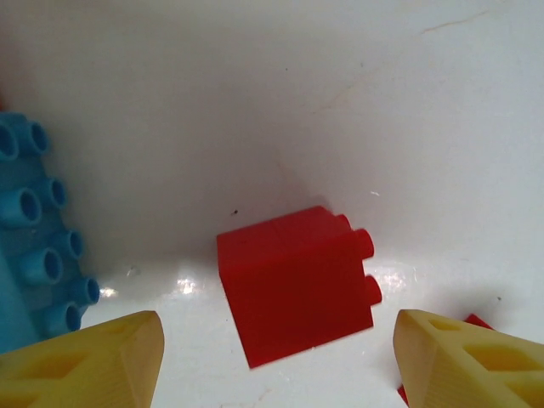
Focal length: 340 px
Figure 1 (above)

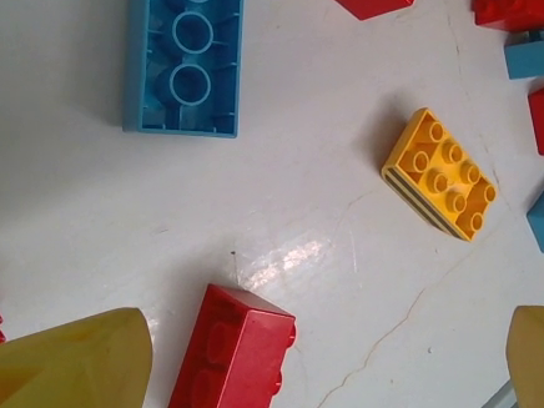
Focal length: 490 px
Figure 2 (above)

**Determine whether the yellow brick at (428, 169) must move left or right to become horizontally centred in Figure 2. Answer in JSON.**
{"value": "left"}

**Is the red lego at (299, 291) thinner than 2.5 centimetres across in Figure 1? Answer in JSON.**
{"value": false}

